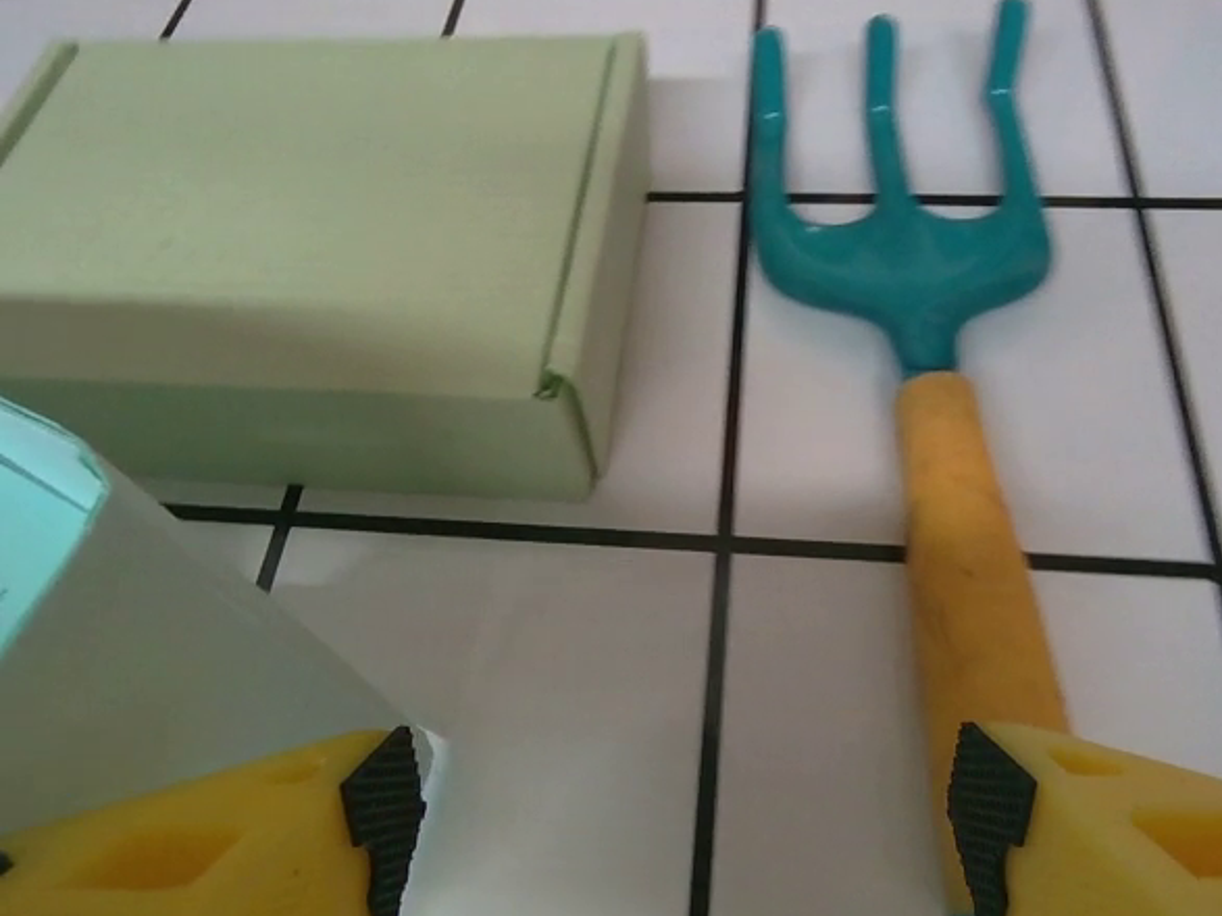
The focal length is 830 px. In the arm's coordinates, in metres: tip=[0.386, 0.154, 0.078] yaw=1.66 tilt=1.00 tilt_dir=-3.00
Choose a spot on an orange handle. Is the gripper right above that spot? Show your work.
Orange handle: at (983, 652)
Where the gripper would land: (715, 841)
Offset right in the image ≈ 0.047 m
Offset up in the image ≈ 0.026 m
Image right, in the arm's axes = (cos(yaw), sin(yaw)) = (cos(1.66), sin(1.66)) = (-0.089, 0.996)
Image up, in the arm's axes = (-sin(yaw), cos(yaw)) = (-0.996, -0.089)
Move = offset right · image right + offset up · image up = 0.047 · (-0.089, 0.996) + 0.026 · (-0.996, -0.089) = (-0.030, 0.044) m
Target = tip + move = (0.386, 0.154) + (-0.030, 0.044) = (0.356, 0.198) m
Length of the move = √((-0.030)² + 0.044²) = 0.053 m
Lined up (within 0.02 m)? 0.053 ≥ 0.02, so no
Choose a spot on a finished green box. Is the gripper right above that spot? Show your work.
Finished green box: at (325, 263)
Where the gripper would land: (715, 841)
Offset right in the image ≈ -0.072 m
Offset up in the image ≈ 0.104 m
Image right, in the arm's axes = (cos(yaw), sin(yaw)) = (cos(1.66), sin(1.66)) = (-0.089, 0.996)
Image up, in the arm's axes = (-sin(yaw), cos(yaw)) = (-0.996, -0.089)
Move = offset right · image right + offset up · image up = -0.072 · (-0.089, 0.996) + 0.104 · (-0.996, -0.089) = (-0.097, -0.081) m
Target = tip + move = (0.386, 0.154) + (-0.097, -0.081) = (0.289, 0.073) m
Length of the move = √((-0.097)² + (-0.081)²) = 0.126 m
Lined up (within 0.02 m)? 0.126 ≥ 0.02, so no
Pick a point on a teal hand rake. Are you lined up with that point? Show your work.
Teal hand rake: at (912, 271)
Where the gripper would land: (715, 841)
Offset right in the image ≈ 0.053 m
Offset up in the image ≈ 0.121 m
Image right, in the arm's axes = (cos(yaw), sin(yaw)) = (cos(1.66), sin(1.66)) = (-0.089, 0.996)
Image up, in the arm's axes = (-sin(yaw), cos(yaw)) = (-0.996, -0.089)
Move = offset right · image right + offset up · image up = 0.053 · (-0.089, 0.996) + 0.121 · (-0.996, -0.089) = (-0.125, 0.042) m
Target = tip + move = (0.386, 0.154) + (-0.125, 0.042) = (0.261, 0.196) m
Length of the move = √((-0.125)² + 0.042²) = 0.132 m
Lined up (within 0.02 m)? 0.132 ≥ 0.02, so no
